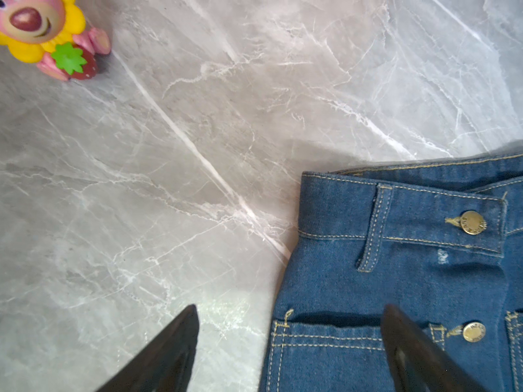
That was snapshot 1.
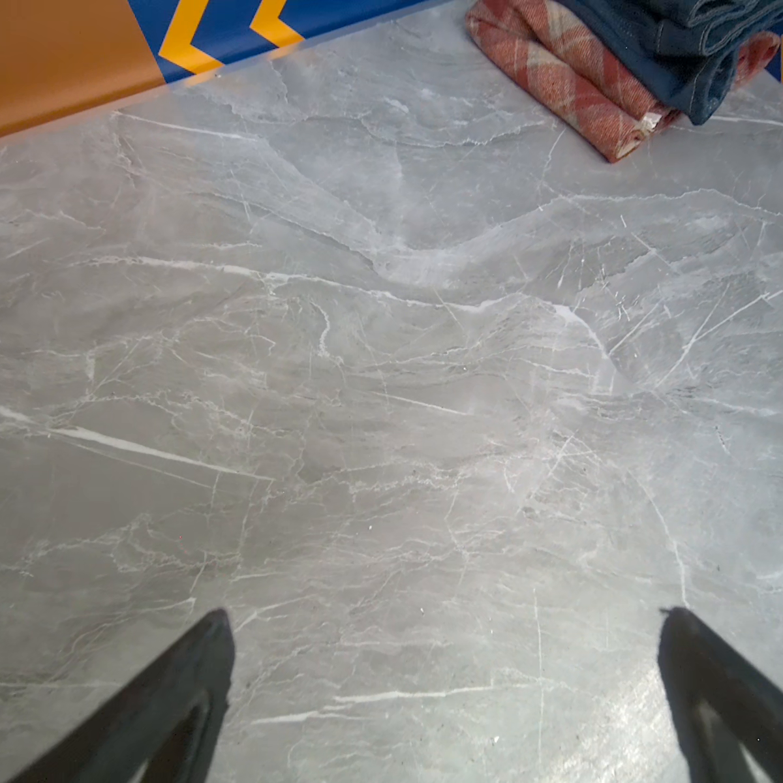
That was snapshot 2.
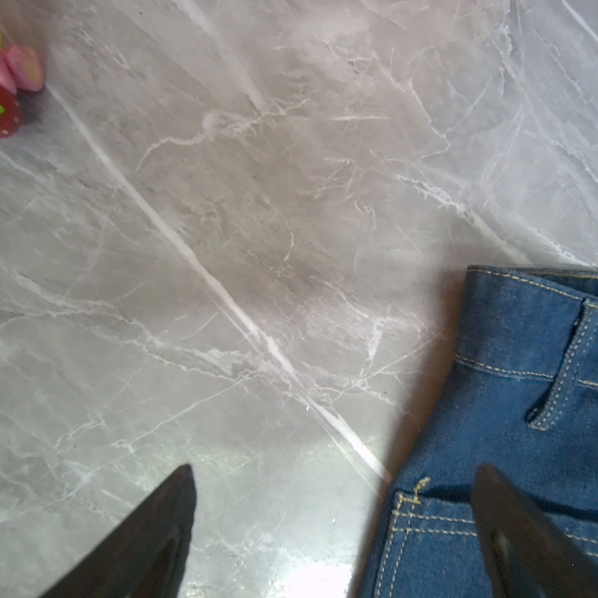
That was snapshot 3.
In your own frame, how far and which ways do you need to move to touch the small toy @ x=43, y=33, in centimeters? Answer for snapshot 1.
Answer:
14.9 left, 10.9 up and 10.0 forward
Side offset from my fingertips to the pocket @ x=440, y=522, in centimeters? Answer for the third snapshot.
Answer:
5.0 right
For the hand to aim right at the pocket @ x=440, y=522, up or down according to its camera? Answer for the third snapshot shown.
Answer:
down
